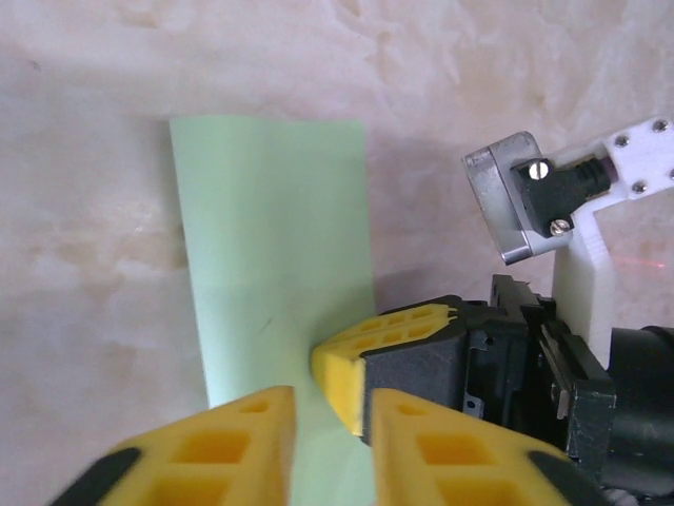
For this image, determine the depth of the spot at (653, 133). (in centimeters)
11.2
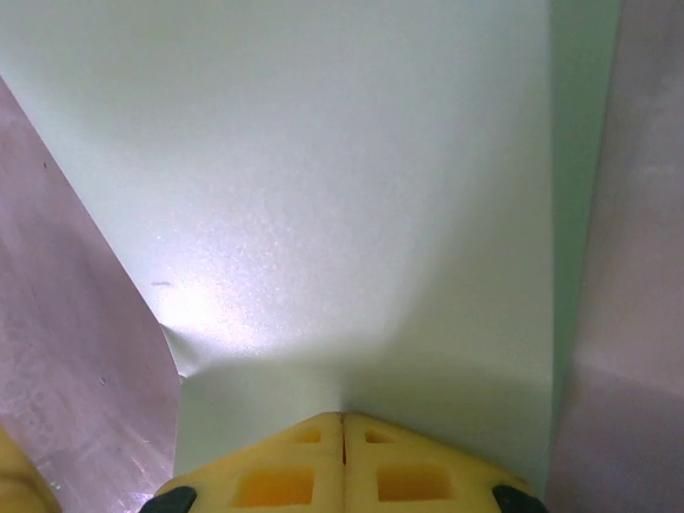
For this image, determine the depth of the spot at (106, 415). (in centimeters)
19.1
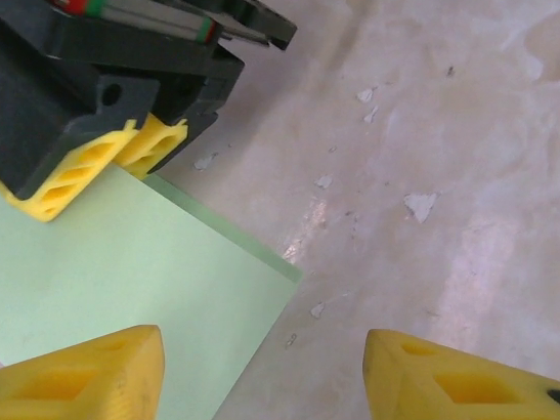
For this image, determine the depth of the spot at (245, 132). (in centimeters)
18.5
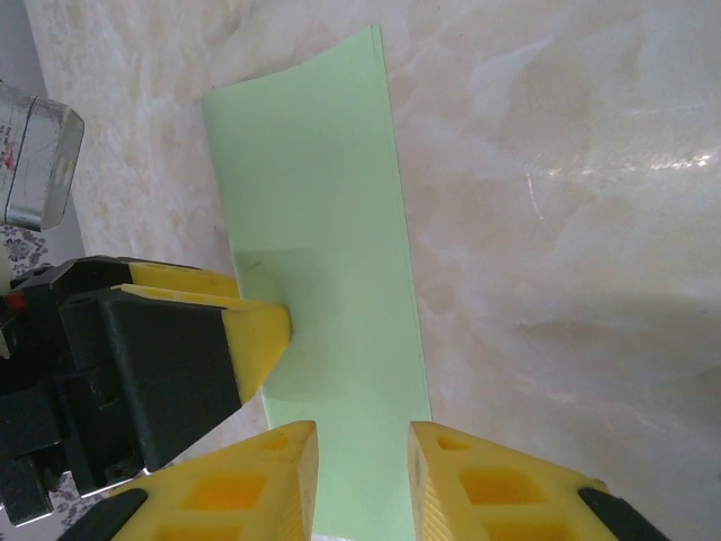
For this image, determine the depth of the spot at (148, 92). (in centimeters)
28.0
